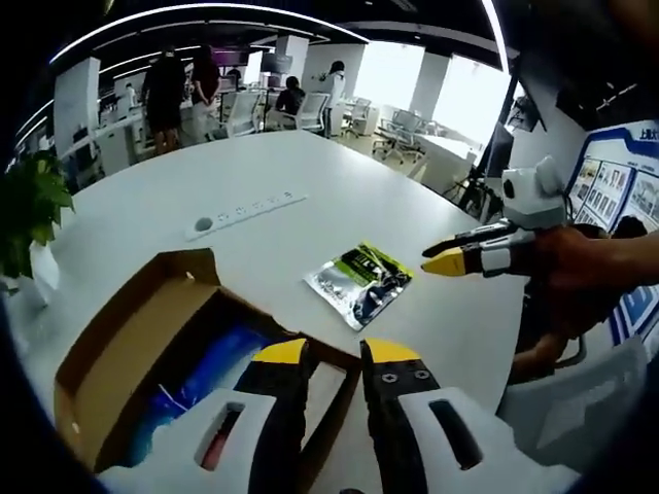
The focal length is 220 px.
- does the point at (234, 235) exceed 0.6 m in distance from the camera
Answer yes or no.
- no
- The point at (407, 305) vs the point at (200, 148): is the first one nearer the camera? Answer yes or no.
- yes
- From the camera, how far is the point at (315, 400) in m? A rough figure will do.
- 0.15 m
